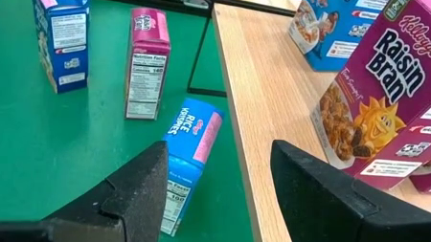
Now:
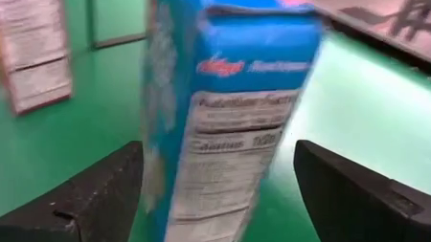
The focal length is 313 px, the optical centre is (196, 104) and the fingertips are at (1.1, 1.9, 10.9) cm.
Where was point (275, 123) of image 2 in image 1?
[184, 195]
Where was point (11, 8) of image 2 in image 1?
[137, 78]
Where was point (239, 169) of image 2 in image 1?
[169, 205]
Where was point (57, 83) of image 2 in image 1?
[148, 112]
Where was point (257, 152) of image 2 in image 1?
[176, 201]
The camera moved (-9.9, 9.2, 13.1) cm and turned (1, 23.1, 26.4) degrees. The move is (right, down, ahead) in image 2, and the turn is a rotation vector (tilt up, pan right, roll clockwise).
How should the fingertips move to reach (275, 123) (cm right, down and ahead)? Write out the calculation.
Same point in image 1: (184, 195)
Lens distortion: small
Without the rotation = (184, 195) rotated by (-1, -23.1, -26.4) degrees = (102, 233)
Parallax in x = 102 − 275 = -173 px
Pixels from centre = 102 − 196 = -94 px
Depth = (focal length × move right − pixels from centre × move ahead) ÷ parallax = (313 × (-9.9) − (-94) × 13.1) ÷ (-173) = (-3098.7 − (-1231.4)) ÷ (-173) = -1867.3 ÷ (-173) = 10.8 cm
Right of the camera = (x − centre x) × depth ÷ focal length = (275 − 196) × 10.8 ÷ 313 = 2.7 cm
Down from the camera = (y − centre y) × depth ÷ focal length = (123 − 104) × 10.8 ÷ 313 = 0.7 cm
Offset = (right, down, depth) − fingertips = (2.7, 0.7, 10.8) − (1.1, 1.9, 10.9) = (1.6, -1.2, -0.1) cm
Between the fingers? maybe
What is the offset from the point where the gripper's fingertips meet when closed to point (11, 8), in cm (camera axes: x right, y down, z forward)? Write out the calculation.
Same point in image 1: (137, 78)
Lens distortion: small
Without the rotation = (137, 78) rotated by (-1, -23.1, -26.4) degrees = (-14, 146)
Parallax in y = 146 − 8 = 138 px
Pixels from centre = 146 − 104 = 42 px
Depth = (focal length × move down − pixels from centre × move ahead) ÷ parallax = (313 × 9.2 − 42 × 13.1) ÷ 138 = (2879.6 − 550.2) ÷ 138 = 2329.4 ÷ 138 = 16.9 cm
Right of the camera ≈ -10.1 cm
Down from the camera ≈ -5.3 cm
Offset = (right, down, depth) − fingertips = (-10.1, -5.3, 16.9) − (1.1, 1.9, 10.9) = (-11.2, -7.2, 6.0) cm
Between the fingers? no
